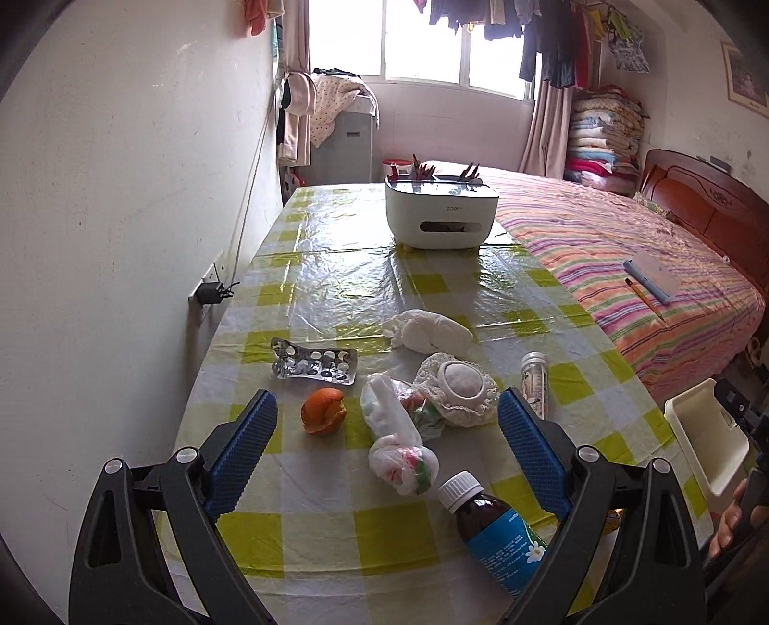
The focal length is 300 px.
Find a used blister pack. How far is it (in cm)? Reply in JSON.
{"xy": [315, 368], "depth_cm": 30.1}
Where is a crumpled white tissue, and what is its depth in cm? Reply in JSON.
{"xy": [428, 332], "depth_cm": 31.6}
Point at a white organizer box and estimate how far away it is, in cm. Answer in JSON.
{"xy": [440, 217], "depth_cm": 47.3}
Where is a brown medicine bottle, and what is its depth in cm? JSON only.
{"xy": [495, 529], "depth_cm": 14.4}
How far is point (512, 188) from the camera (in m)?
1.016
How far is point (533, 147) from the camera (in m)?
2.311
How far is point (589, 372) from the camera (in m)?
0.302
